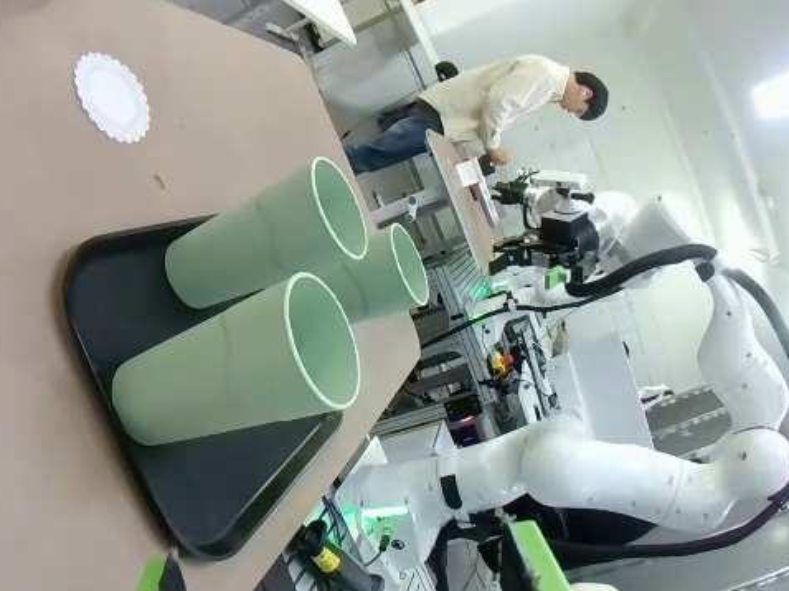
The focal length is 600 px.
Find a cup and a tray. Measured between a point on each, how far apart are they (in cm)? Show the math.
Cup: pixel (301, 223), depth ~ 41.8 cm
Tray: pixel (210, 487), depth ~ 44.2 cm
Offset in the image plane ~ 21.2 cm
Depth offset = 44.2 - 41.8 = 2.4 cm
Distance = sqrt(offset in the image plane**2 + depth offset**2) = sqrt(21.2**2 + 2.4**2) = 21.3 cm
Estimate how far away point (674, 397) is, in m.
4.216
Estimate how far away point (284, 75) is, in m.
0.794
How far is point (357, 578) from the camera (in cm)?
84.0
